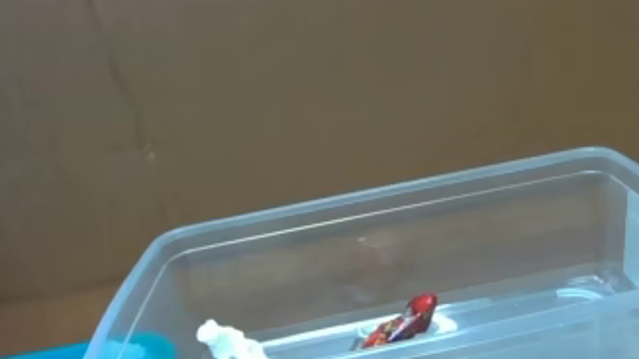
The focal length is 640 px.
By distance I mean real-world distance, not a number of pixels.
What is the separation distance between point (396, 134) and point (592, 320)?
0.366 meters

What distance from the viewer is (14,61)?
0.580 meters

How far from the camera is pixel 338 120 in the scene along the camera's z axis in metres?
0.598

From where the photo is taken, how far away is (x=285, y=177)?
617 mm

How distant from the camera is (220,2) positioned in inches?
22.14

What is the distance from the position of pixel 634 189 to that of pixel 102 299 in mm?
477

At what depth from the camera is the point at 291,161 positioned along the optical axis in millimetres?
612

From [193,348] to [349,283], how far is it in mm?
113

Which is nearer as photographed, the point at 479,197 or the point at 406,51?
the point at 479,197

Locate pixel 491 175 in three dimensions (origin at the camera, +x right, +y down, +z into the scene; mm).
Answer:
(117, -3, 421)

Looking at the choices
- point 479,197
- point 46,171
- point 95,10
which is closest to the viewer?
point 479,197

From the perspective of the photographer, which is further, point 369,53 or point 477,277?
point 369,53

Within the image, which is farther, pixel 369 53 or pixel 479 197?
pixel 369 53

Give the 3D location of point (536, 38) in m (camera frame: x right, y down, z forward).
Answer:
(0.199, -0.129, 0.571)

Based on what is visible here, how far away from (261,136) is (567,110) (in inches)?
11.48

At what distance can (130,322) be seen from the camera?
351mm

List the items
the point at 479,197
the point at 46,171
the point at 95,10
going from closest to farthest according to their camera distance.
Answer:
the point at 479,197, the point at 95,10, the point at 46,171

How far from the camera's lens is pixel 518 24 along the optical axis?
1.860ft

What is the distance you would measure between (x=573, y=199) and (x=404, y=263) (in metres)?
0.125

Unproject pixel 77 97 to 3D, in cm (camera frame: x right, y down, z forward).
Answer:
(-20.8, -7.0, 59.0)

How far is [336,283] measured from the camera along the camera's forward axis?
445 millimetres

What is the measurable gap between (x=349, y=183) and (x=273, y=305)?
7.84 inches

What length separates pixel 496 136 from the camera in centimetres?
60.2
